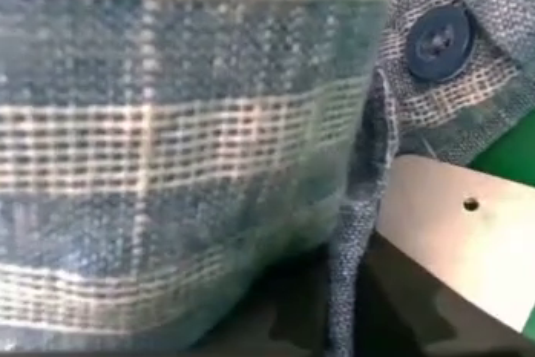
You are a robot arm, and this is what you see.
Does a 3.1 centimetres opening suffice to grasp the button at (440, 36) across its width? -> Yes.
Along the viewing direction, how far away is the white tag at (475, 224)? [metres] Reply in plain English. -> Measured from the camera, the white tag at (475, 224) is 0.110 metres away.
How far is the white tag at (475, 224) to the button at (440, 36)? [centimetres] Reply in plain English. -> The segment joining the white tag at (475, 224) and the button at (440, 36) has a length of 4.2 centimetres.
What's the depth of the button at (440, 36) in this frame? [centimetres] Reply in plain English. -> From the lens, the button at (440, 36) is about 10.3 centimetres away.
